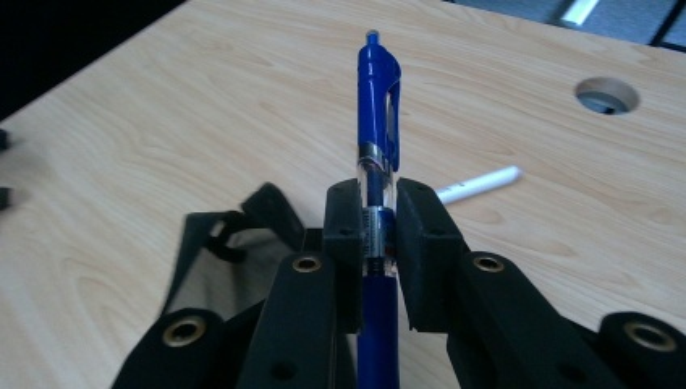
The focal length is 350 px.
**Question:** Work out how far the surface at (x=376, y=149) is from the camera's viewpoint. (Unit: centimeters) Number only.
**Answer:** 11.1

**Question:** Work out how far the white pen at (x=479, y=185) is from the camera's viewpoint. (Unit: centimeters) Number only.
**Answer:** 26.5

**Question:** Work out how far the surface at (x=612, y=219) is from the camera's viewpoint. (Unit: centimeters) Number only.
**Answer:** 24.5

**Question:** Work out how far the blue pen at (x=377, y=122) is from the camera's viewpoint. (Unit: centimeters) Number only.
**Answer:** 11.6

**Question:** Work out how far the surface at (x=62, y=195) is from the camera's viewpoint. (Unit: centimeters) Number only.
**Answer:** 33.4

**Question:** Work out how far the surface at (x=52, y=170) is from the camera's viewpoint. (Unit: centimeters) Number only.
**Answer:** 35.6

